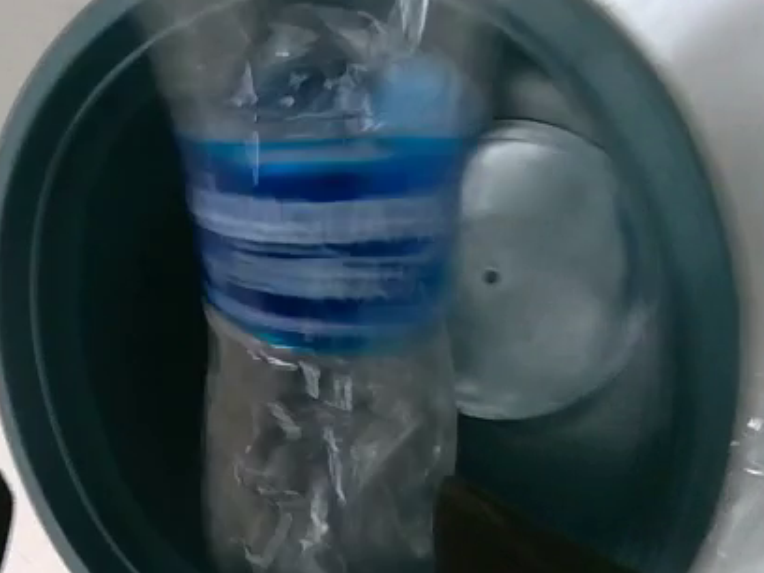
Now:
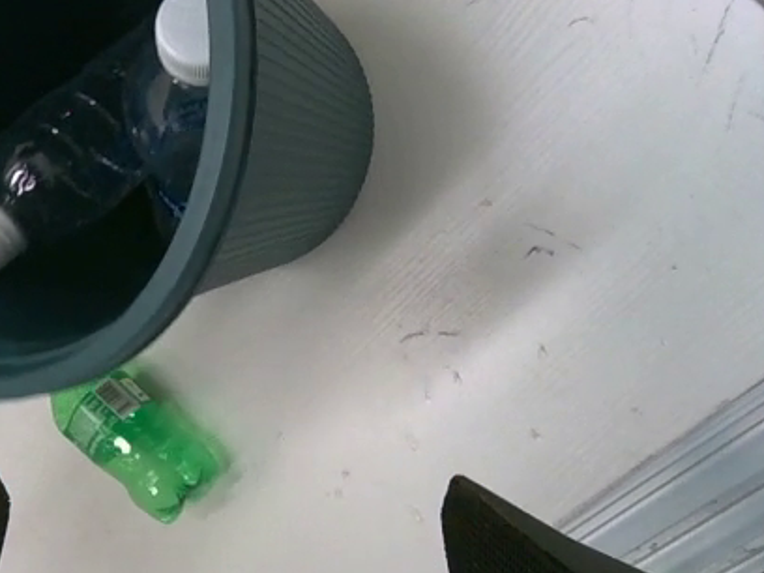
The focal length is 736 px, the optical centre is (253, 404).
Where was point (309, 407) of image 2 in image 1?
hidden
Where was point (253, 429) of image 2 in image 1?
hidden
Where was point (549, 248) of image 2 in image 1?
out of view
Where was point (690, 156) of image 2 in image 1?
out of view
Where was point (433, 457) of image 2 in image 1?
out of view
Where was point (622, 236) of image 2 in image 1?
out of view
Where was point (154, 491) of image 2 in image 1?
out of view
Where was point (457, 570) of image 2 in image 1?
on the gripper
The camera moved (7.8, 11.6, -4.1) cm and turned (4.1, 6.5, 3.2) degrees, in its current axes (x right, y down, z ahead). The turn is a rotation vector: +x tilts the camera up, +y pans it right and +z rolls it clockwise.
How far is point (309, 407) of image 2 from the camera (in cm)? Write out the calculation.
Same point in image 1: hidden, so can't triangulate
Depth by eye: about 48.9 cm
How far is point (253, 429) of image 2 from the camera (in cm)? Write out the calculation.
Same point in image 1: hidden, so can't triangulate
Depth by eye: about 51.0 cm
